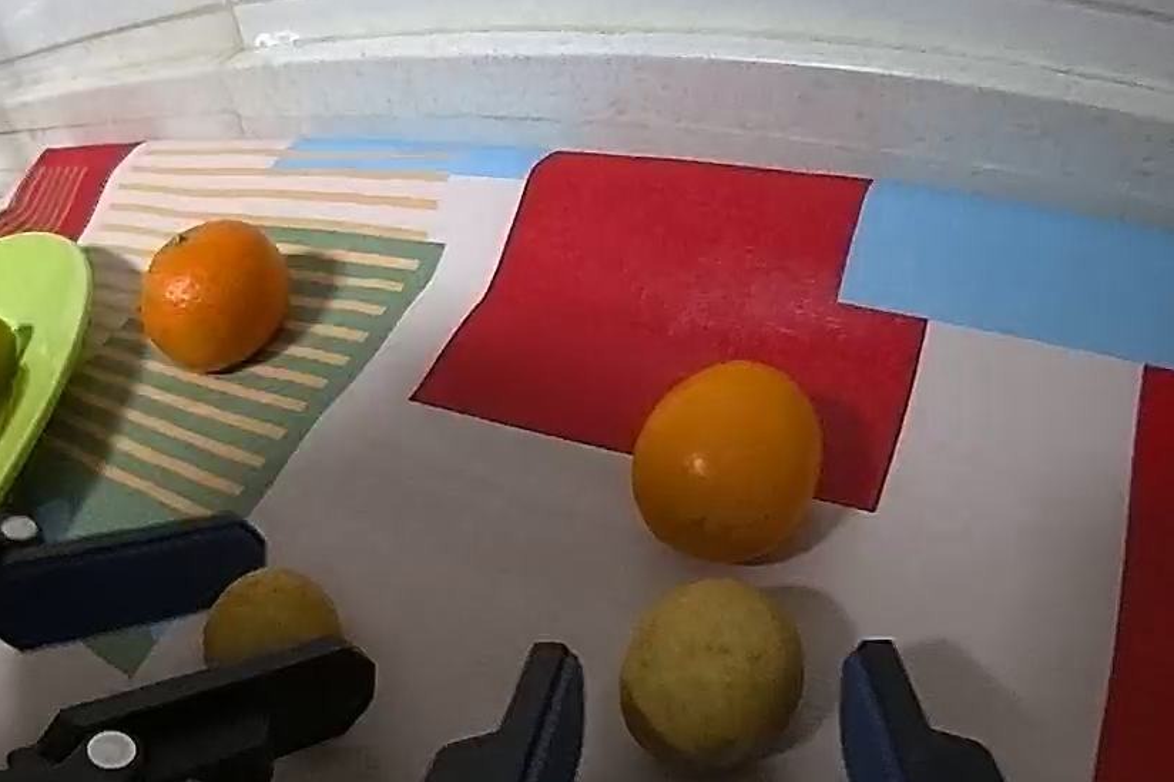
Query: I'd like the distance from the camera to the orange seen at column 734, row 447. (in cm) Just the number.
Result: 13.9
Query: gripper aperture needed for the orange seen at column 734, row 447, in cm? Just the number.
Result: 3.1
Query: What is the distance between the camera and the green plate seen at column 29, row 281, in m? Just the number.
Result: 0.229
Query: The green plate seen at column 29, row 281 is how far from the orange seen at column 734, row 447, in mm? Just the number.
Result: 257
